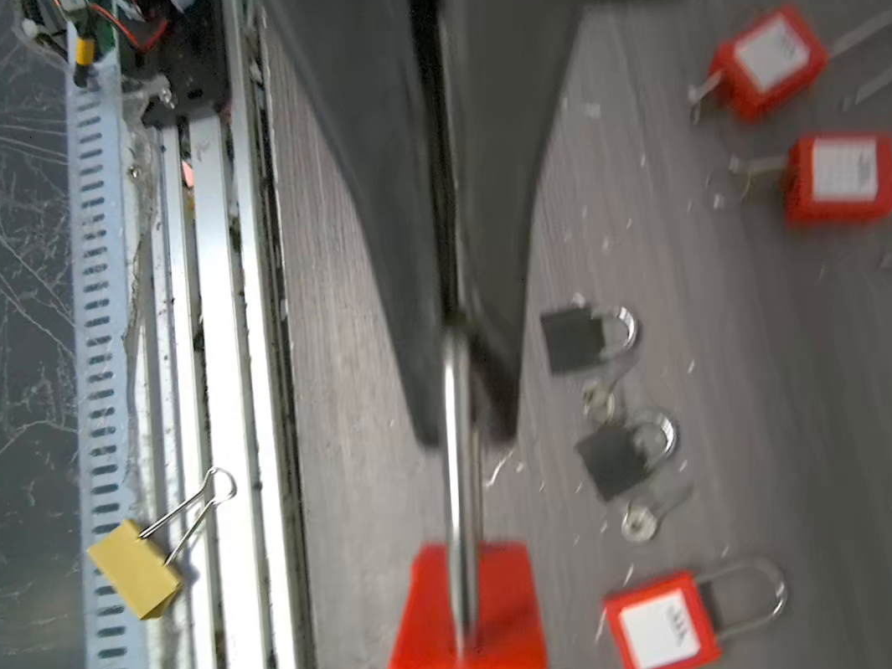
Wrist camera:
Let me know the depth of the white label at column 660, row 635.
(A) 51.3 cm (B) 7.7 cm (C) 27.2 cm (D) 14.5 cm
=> (C)
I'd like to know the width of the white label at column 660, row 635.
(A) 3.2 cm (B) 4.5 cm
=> (A)
